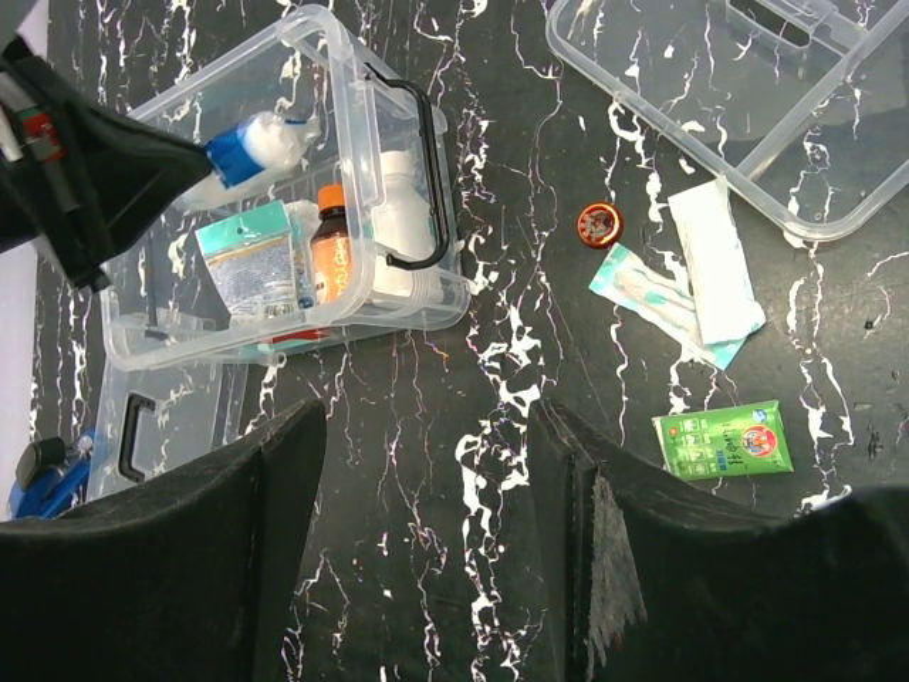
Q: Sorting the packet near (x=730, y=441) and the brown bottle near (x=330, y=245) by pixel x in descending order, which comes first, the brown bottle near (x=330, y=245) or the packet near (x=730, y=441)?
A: The packet
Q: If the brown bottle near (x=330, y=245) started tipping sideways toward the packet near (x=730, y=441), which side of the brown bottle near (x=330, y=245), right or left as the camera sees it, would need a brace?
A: Right
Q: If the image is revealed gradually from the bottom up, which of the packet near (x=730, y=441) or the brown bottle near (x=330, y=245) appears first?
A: The packet
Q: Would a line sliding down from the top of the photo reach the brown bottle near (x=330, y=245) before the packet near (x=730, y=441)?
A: Yes
